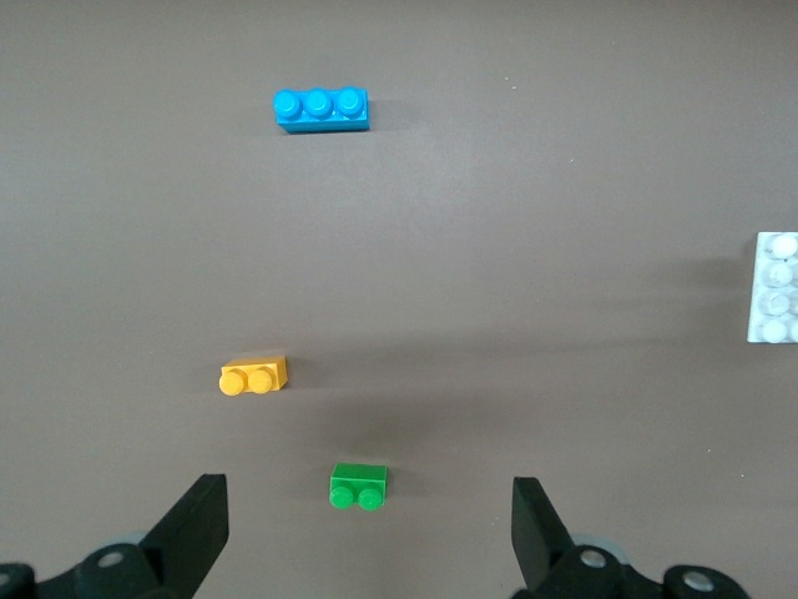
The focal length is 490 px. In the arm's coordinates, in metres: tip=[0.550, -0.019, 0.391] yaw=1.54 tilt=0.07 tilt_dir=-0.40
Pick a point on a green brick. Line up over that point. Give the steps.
Green brick: at (359, 486)
Where the gripper would land: (403, 305)
Error right in the image ≈ -0.052 m
Error up in the image ≈ -0.203 m
Image right, in the arm's axes = (cos(yaw), sin(yaw)) = (cos(1.54), sin(1.54)) = (0.031, 1.000)
Image up, in the arm's axes = (-sin(yaw), cos(yaw)) = (-1.000, 0.031)
Move = error right · image right + error up · image up = -0.052 · (0.031, 1.000) + (-0.203) · (-1.000, 0.031) = (0.201, -0.058) m
Goal = tip + move = (0.550, -0.019) + (0.201, -0.058) = (0.751, -0.077) m
Length of the move = √(0.201² + (-0.058)²) = 0.209 m
Lined up before the move (within 0.02 m)? 0.209 ≥ 0.02, so no
